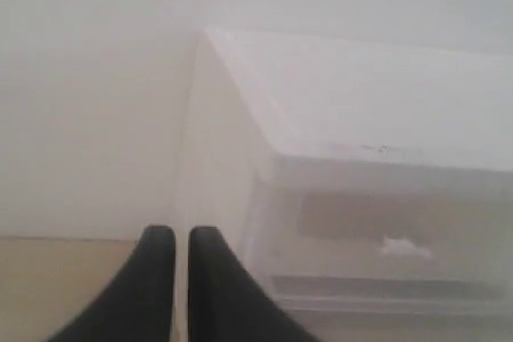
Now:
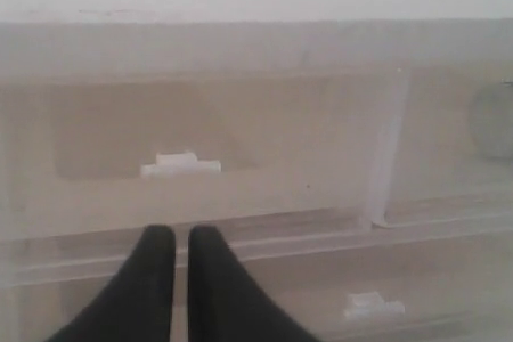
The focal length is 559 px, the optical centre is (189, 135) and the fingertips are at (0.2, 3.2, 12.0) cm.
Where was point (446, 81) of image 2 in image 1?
out of view
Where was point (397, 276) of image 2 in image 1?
out of view
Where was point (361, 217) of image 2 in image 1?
[508, 294]
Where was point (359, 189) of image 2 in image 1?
[511, 274]
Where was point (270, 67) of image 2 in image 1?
[479, 196]
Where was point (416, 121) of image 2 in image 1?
out of view
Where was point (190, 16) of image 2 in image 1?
[431, 157]
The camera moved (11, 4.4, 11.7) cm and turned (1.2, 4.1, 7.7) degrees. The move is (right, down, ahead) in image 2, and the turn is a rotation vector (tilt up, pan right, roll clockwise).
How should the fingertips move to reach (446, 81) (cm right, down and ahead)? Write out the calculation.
Same point in image 1: out of view, so can't triangulate
Estimated depth ≈ 24.0 cm
Right of the camera = (x − centre x) × depth ÷ focal length = (446 − 189) × 24.0 ÷ 559 = 11.0 cm
Down from the camera = (y − centre y) × depth ÷ focal length = (81 − 135) × 24.0 ÷ 559 = -2.3 cm
Offset = (right, down, depth) − fingertips = (11.0, -2.3, 24.0) − (0.2, 3.2, 12.0) = (10.8, -5.5, 12.0) cm
Between the fingers? no
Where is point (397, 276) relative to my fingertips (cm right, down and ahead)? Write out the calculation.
Same point in image 1: out of view, so can't triangulate
Estimated depth ≈ 26.5 cm
Right of the camera ≈ 9.7 cm
Down from the camera ≈ 6.6 cm
Offset = (right, down, depth) − fingertips = (9.7, 6.6, 26.5) − (0.2, 3.2, 12.0) = (9.5, 3.4, 14.5) cm
Between the fingers? no
